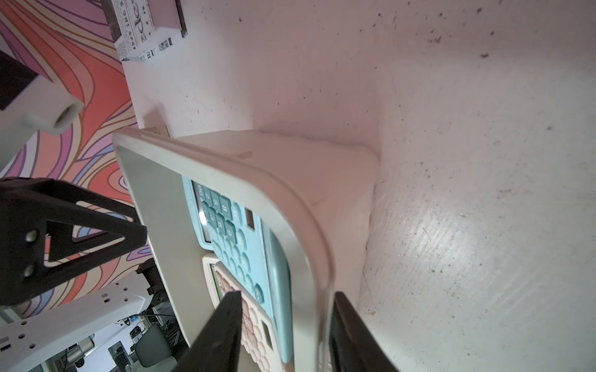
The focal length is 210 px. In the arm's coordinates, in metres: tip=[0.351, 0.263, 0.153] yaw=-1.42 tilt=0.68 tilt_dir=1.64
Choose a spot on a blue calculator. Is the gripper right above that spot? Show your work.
Blue calculator: pixel (232, 233)
Spot straight below the gripper: (383, 194)
Error right in the picture ≈ -0.074 m
Error up in the picture ≈ -0.010 m
Picture right, in the arm's axes = (cos(yaw), sin(yaw)) = (cos(-1.42), sin(-1.42)) = (0.150, -0.989)
Picture up, in the arm's axes = (-sin(yaw), cos(yaw)) = (0.989, 0.150)
Move = error right · picture right + error up · picture up = -0.074 · (0.150, -0.989) + (-0.010) · (0.989, 0.150) = (-0.021, 0.072) m
Target = tip + move = (0.351, 0.263) + (-0.021, 0.072) = (0.330, 0.335) m
Distance to move = √((-0.021)² + 0.072²) = 0.075 m
Lined up (within 0.02 m)? 0.075 ≥ 0.02, so no
